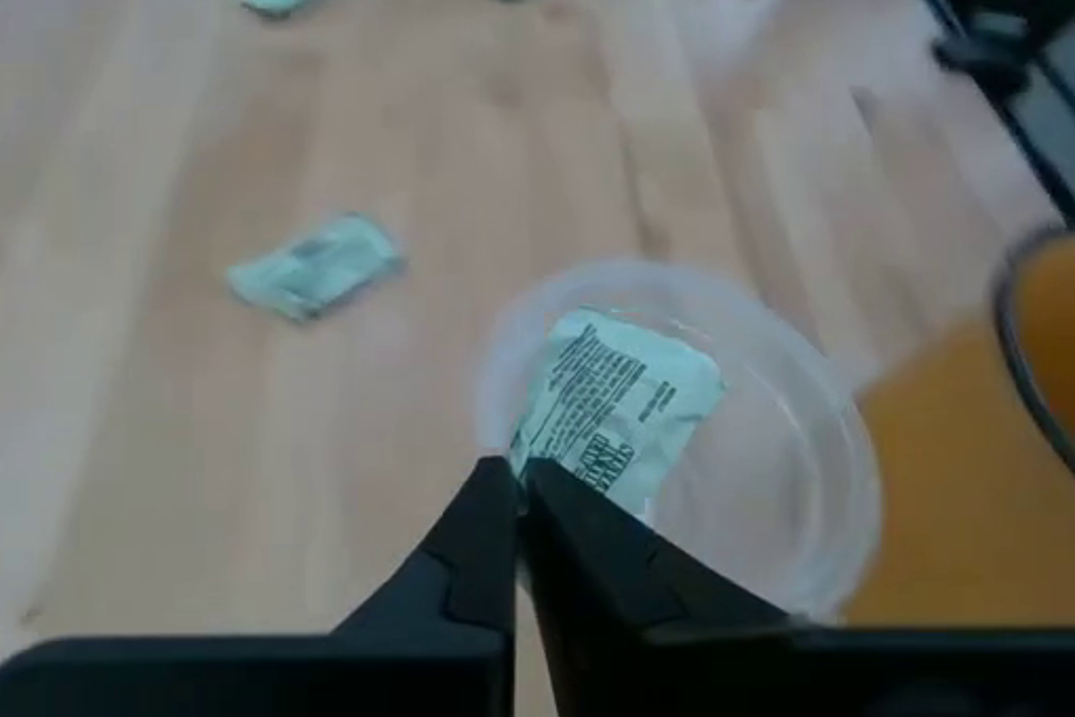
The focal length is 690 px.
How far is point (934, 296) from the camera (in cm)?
29.2
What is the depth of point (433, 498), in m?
0.209
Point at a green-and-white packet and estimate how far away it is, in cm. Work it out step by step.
Position in the image: (304, 277)
Opposite edges: (251, 302), (386, 238)
Span in pixels = sqrt((386 - 251)^2 + (302 - 238)^2) = 149 px
Physical span: about 5.6 cm
Distance = focal length * physical span / span in pixels = 690 * 5.6 / 149 = 25.9 cm
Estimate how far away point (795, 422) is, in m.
0.194
